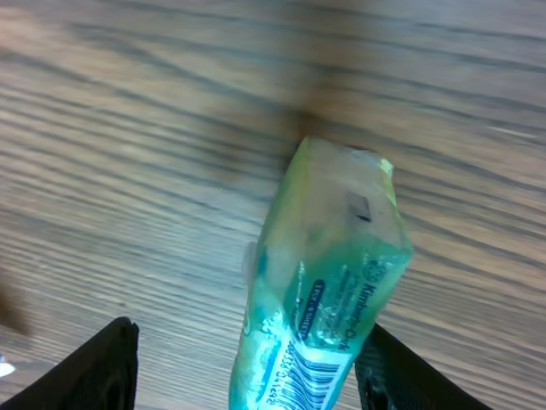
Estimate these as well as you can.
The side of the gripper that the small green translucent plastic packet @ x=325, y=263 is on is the right.
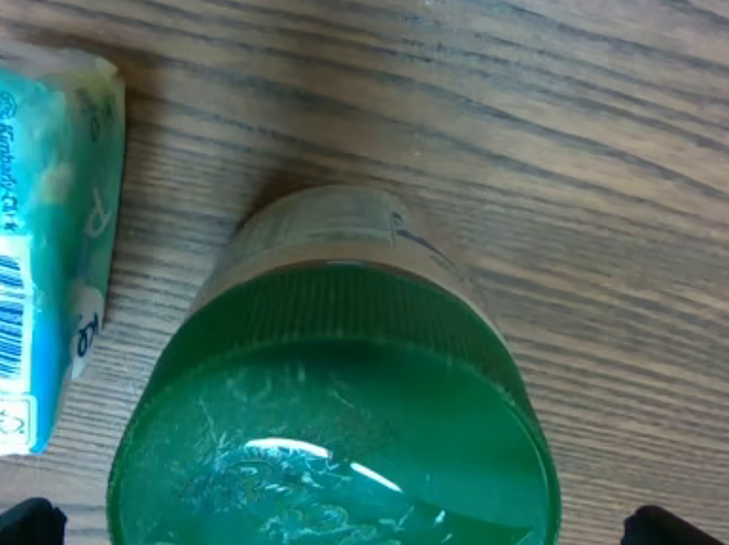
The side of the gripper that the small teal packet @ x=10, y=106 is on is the left.
